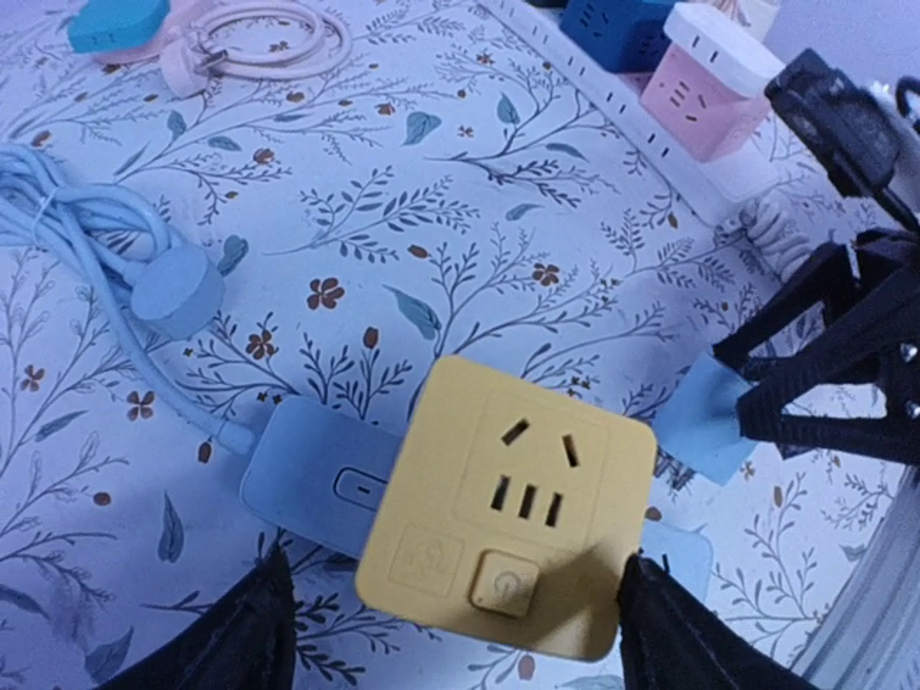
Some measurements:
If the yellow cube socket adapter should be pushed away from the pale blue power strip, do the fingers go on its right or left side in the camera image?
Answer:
left
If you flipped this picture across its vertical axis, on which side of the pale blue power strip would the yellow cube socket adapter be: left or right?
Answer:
left
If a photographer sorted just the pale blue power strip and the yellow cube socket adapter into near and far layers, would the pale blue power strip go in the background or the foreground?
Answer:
the background
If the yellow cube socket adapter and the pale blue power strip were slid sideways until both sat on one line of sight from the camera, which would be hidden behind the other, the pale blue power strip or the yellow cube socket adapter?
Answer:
the pale blue power strip
